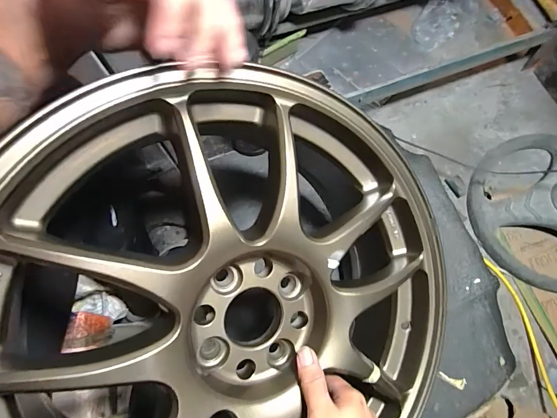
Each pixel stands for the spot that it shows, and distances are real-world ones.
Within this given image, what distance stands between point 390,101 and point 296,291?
76.9cm

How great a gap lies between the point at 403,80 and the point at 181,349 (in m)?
0.769

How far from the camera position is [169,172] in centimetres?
77.3

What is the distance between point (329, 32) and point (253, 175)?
1.957 feet

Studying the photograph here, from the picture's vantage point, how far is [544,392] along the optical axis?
67.3cm

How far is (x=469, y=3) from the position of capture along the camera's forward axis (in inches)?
39.50

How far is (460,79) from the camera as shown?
38.39 inches

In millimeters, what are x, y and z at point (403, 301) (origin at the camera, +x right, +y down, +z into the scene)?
(163, 120, 430)

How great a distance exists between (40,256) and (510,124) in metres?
1.088

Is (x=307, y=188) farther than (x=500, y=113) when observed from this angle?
No

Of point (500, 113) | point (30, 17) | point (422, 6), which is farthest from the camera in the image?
point (422, 6)

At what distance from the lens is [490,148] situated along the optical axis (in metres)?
0.906

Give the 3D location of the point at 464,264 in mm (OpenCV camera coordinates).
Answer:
(340, 100, 597)

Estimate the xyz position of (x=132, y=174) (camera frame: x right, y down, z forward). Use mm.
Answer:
(-300, -70, 768)

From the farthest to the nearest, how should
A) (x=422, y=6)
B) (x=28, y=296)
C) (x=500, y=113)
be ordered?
(x=422, y=6)
(x=500, y=113)
(x=28, y=296)

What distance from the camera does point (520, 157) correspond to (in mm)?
887

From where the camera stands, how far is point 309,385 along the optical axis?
1.011 ft

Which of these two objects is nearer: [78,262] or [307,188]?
[78,262]

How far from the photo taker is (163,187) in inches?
35.40

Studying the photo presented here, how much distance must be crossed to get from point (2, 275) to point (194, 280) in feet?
0.440

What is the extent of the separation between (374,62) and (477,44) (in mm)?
342

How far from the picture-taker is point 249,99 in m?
0.336
